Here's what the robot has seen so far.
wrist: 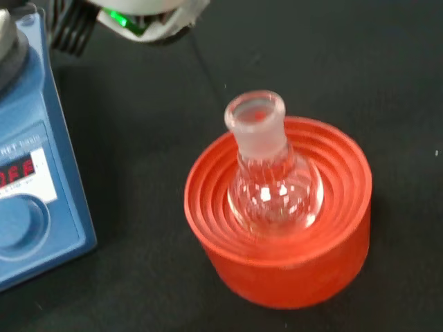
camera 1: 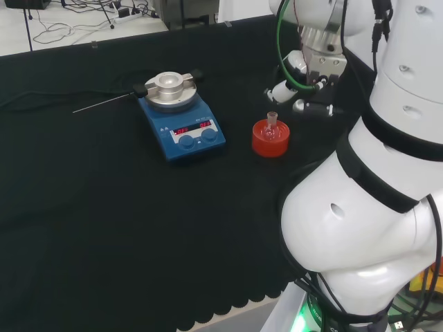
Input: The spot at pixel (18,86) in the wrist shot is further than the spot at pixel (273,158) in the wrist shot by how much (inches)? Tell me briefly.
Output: Approximately 5.0 inches.
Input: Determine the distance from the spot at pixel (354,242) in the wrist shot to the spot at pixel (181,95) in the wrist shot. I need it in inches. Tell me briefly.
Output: Looks like 8.4 inches.
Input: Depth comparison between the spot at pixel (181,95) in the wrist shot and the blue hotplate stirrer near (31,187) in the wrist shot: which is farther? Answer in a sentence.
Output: The more distant is the spot at pixel (181,95) in the wrist shot.
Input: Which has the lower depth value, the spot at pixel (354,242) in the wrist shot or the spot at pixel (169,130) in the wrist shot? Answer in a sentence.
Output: The spot at pixel (354,242) in the wrist shot is in front.
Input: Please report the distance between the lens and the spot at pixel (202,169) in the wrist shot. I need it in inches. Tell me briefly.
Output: About 9.2 inches.
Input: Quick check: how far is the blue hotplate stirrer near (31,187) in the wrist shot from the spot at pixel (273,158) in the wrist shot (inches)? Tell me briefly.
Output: ~6.4 inches
